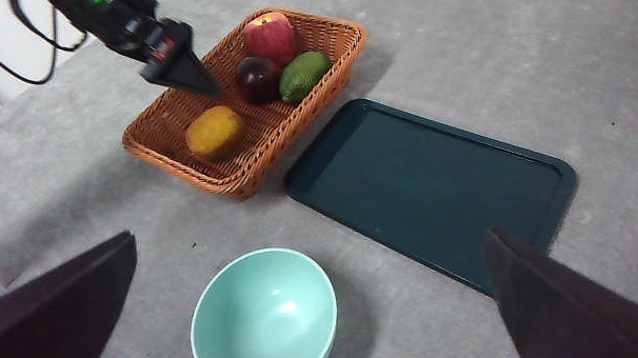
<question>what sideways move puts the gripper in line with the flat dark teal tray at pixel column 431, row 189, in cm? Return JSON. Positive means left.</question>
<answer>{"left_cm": -12.5}</answer>
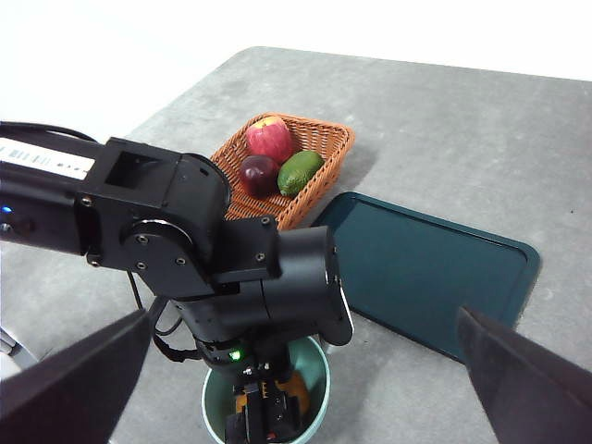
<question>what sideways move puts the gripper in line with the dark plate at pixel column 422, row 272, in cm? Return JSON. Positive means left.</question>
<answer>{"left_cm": -13.7}</answer>
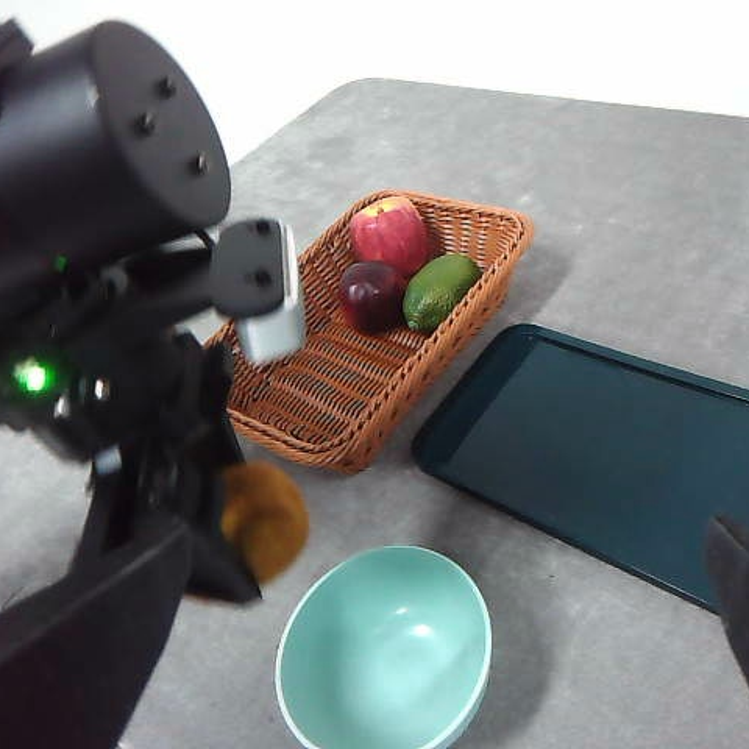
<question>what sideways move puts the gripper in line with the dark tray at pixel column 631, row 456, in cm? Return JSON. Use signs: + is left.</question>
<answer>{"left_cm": -12.8}</answer>
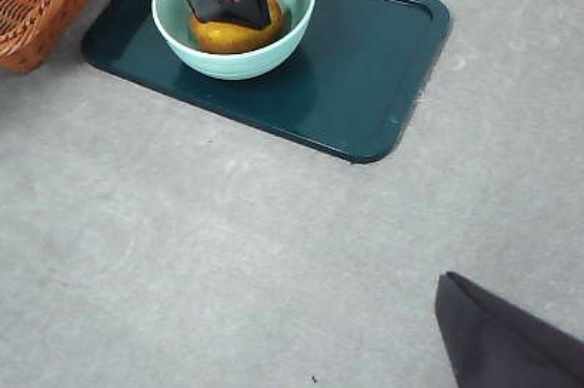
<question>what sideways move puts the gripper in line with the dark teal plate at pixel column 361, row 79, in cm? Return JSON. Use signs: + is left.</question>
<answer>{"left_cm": -12.2}</answer>
